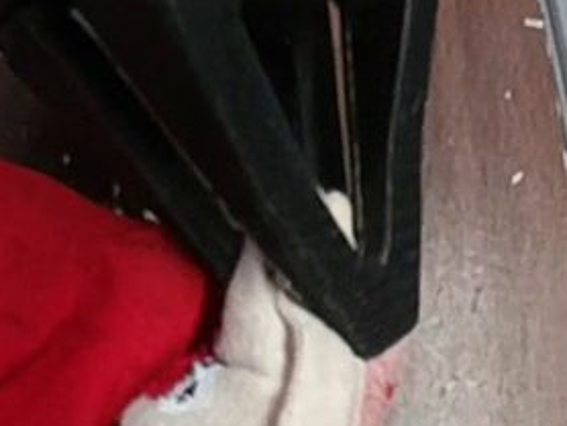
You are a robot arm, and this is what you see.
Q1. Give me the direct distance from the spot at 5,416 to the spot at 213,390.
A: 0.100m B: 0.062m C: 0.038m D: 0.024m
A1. C: 0.038m

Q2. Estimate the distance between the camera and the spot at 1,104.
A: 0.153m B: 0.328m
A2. A: 0.153m

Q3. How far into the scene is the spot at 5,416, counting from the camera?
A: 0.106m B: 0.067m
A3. A: 0.106m

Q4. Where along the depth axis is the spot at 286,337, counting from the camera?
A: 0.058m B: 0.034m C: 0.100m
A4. C: 0.100m

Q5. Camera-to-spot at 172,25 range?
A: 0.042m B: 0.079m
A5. B: 0.079m

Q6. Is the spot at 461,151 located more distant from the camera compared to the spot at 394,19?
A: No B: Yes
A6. B: Yes

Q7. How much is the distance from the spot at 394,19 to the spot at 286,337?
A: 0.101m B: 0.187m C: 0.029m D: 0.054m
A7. D: 0.054m

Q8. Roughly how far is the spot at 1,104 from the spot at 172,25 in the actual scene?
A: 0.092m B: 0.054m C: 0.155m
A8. A: 0.092m

